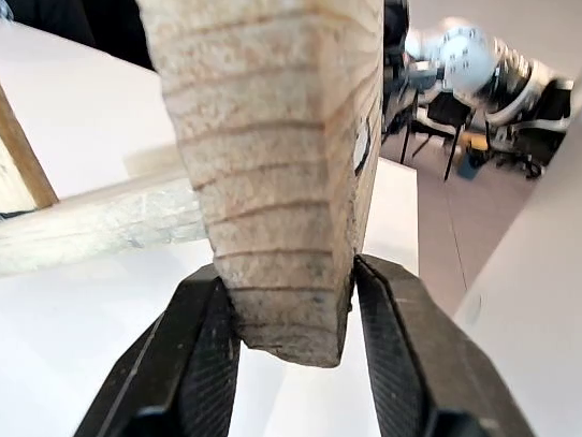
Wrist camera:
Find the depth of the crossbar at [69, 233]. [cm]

approximately 12.0 cm

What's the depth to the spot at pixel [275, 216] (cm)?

approximately 6.9 cm

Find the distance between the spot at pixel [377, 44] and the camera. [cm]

approximately 10.8 cm

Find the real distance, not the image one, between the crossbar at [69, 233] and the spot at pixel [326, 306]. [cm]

approximately 10.1 cm

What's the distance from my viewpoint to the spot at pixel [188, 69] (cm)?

approximately 6.4 cm

